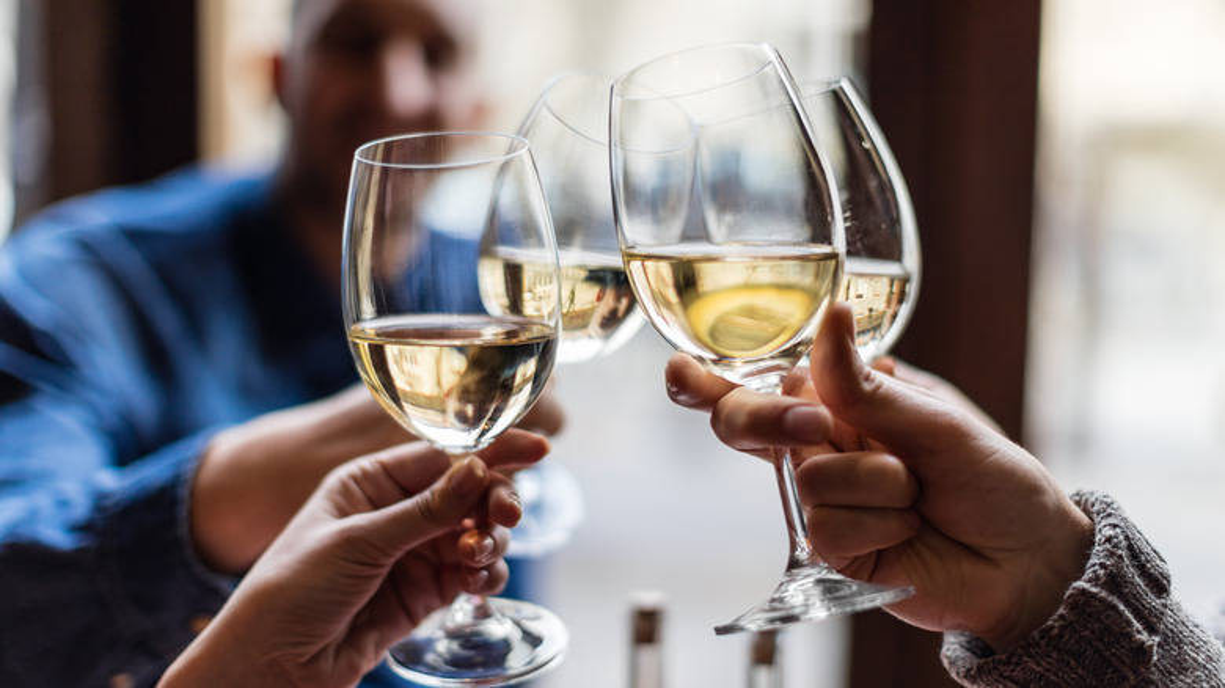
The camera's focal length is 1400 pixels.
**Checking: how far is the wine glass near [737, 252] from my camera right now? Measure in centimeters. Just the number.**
48.4

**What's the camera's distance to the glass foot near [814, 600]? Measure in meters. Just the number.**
0.491

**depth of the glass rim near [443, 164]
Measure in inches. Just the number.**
20.3

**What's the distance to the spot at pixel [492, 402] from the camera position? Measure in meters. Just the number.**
0.509

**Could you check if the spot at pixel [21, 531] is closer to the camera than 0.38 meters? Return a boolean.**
False

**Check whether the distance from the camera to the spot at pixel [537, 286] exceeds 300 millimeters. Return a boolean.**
True

